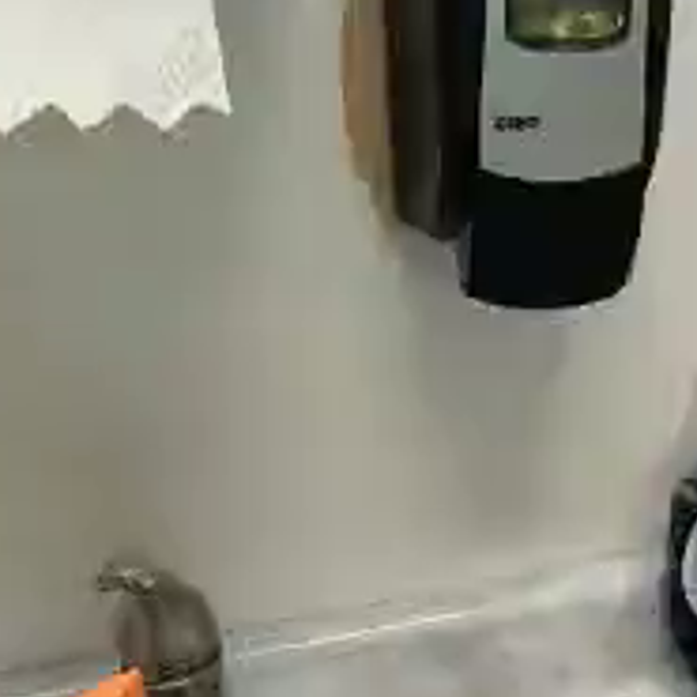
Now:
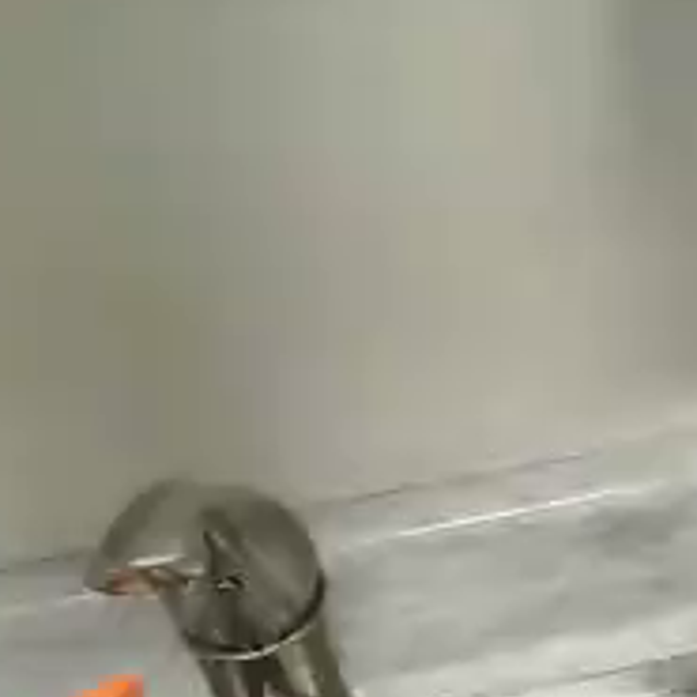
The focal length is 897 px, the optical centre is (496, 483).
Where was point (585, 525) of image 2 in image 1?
[413, 645]
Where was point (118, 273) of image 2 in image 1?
[99, 463]
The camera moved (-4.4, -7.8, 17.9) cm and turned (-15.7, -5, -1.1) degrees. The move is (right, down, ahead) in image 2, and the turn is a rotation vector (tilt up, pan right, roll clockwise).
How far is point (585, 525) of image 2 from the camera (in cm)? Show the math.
Match in image 1: (413, 645)
Lens distortion: small
Corrected for the turn = (413, 645) rotated by (15.7, 5, 1.1) degrees = (492, 396)
Parallax in y = 396 - 525 = -129 px
Pixels from centre = 396 - 483 = -87 px
Depth = (focal length * move down - pixels from centre * move ahead) / parallax = (897 * (-7.8) - (-87) * 17.9) / (-129) = (-6996.6 - (-1557.3)) / (-129) = -5439.3 / (-129) = 42.2 cm
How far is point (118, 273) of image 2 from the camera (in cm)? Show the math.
Match in image 1: (99, 463)
Lens distortion: small
Corrected for the turn = (99, 463) rotated by (15.7, 5, 1.1) degrees = (177, 207)
Parallax in y = 207 - 273 = -66 px
Pixels from centre = 207 - 483 = -276 px
Depth = (focal length * move down - pixels from centre * move ahead) / parallax = (897 * (-7.8) - (-276) * 17.9) / (-66) = (-6996.6 - (-4940.4)) / (-66) = -2056.2 / (-66) = 31.2 cm
